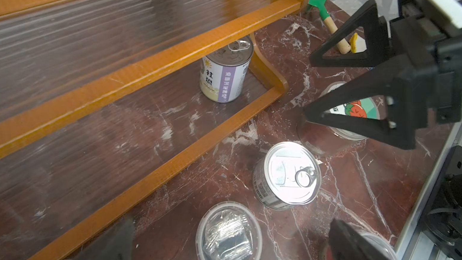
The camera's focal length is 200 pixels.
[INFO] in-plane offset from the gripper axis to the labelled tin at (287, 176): 73 mm right, 87 mm down
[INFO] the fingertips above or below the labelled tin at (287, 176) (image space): below
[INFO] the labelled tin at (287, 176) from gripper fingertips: 174 mm
